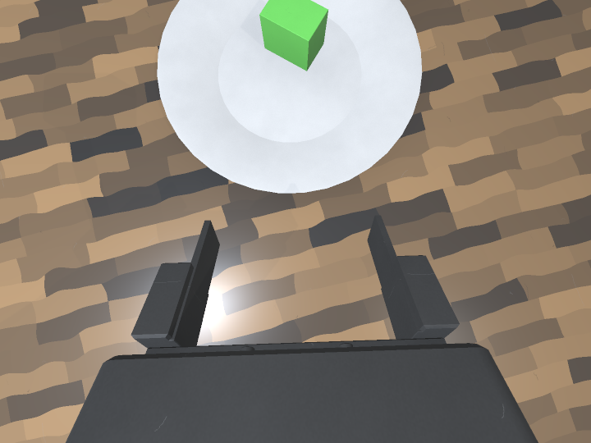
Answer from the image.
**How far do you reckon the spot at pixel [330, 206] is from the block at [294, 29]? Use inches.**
approx. 5.8 inches

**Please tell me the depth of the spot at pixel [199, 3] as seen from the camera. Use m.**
approx. 0.225 metres

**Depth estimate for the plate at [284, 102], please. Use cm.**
approx. 22.7 centimetres

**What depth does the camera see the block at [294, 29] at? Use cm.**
approx. 19.6 centimetres

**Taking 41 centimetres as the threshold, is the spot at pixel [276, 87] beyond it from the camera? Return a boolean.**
false

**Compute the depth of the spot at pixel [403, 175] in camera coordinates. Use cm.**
approx. 22.5 centimetres

